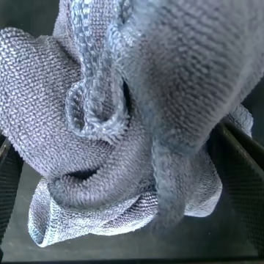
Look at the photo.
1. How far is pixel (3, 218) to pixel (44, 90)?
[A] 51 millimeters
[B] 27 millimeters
[A] 51 millimeters
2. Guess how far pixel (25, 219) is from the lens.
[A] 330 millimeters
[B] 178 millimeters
[B] 178 millimeters
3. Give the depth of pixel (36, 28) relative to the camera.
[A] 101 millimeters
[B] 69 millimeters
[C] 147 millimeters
[A] 101 millimeters
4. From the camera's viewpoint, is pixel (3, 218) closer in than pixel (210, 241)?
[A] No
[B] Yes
[B] Yes
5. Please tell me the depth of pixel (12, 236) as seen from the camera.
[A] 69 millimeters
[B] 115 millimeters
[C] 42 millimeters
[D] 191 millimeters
[D] 191 millimeters
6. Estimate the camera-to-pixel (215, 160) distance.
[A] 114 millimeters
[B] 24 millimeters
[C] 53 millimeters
[A] 114 millimeters
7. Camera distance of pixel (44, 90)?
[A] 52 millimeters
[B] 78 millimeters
[B] 78 millimeters
